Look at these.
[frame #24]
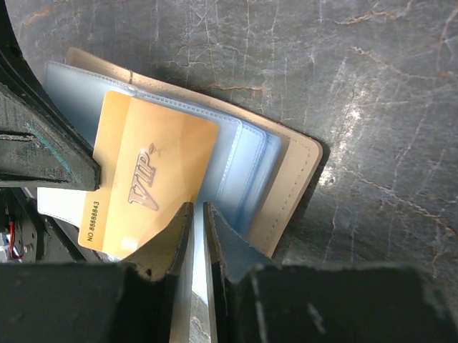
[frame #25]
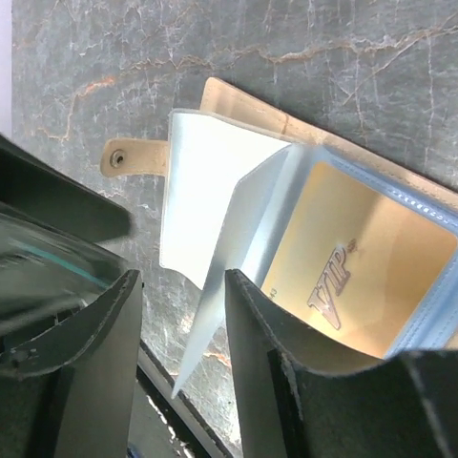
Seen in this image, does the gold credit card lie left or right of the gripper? right
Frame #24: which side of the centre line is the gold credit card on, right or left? left
